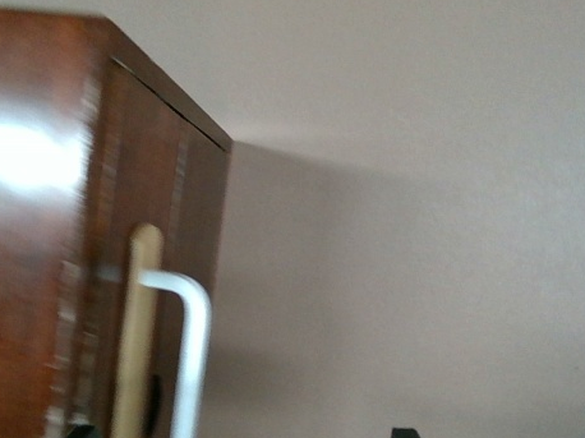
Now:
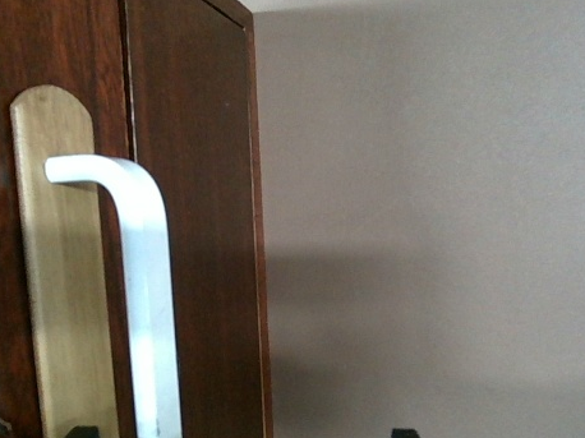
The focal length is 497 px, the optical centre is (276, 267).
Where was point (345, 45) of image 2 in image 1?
[296, 182]
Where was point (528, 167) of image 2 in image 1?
[398, 290]
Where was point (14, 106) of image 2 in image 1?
[133, 239]
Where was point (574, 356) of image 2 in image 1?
[408, 414]
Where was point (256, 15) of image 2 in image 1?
[235, 143]
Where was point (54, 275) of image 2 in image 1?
[132, 342]
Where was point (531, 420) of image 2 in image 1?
out of view
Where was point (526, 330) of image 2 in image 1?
[383, 393]
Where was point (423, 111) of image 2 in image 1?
[340, 240]
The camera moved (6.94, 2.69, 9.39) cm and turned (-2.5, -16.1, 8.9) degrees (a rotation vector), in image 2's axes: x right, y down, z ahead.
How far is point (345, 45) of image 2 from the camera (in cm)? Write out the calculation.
Same point in image 1: (296, 182)
Lens distortion: small
Corrected for the turn = (296, 182) rotated by (2.5, 16.1, -8.9) degrees = (425, 141)
Shift in y = 141 - 45 = 96 px
Pixels from centre = 141 - 267 = -126 px
Depth = (focal length * move down - pixels from centre * move ahead) / shift = (497 * 2.69 - (-126) * 9.39) / 96 = (1336.93 - (-1183.14)) / 96 = 2520.07 / 96 = 26.3 cm
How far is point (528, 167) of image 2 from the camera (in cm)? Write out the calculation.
Same point in image 1: (398, 290)
Lens distortion: small
Corrected for the turn = (398, 290) rotated by (2.5, 16.1, -8.9) degrees = (562, 236)
Shift in y = 236 - 167 = 69 px
Pixels from centre = 236 - 267 = -31 px
Depth = (focal length * move down - pixels from centre * move ahead) / shift = (497 * 2.69 - (-31) * 9.39) / 69 = (1336.93 - (-291.09)) / 69 = 1628.02 / 69 = 23.6 cm
